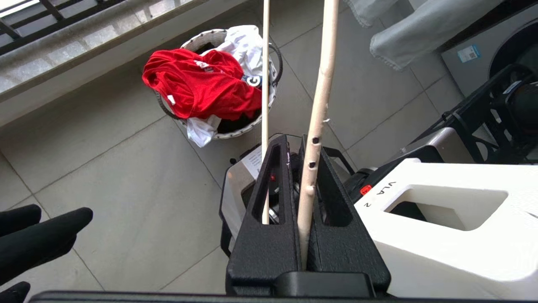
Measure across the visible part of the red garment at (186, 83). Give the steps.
Physical size ≈ 31.9 cm
Opposite edges: (144, 82), (249, 85)
Apparent size = √((249 − 144)² + (85 − 82)²) = 105 px
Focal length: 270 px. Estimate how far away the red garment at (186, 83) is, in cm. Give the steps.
Distance = focal length × physical size ÷ apparent size = 270 × 31.9 ÷ 105 = 82.0 cm
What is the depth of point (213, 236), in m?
1.227
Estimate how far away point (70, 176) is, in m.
1.081
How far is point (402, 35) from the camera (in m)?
0.833
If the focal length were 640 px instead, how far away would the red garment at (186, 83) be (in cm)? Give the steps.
Distance = focal length × physical size ÷ apparent size = 640 × 31.9 ÷ 105 = 194.4 cm
